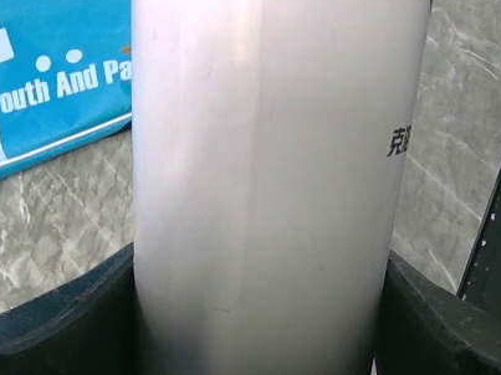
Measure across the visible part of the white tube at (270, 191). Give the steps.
Real size ≈ 5.6 cm
Opposite edges: (134, 191), (398, 191)
Size in pixels = 398 - 134 = 264 px
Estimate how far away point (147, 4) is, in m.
0.091
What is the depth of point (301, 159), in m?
0.087
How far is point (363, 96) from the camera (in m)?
0.087
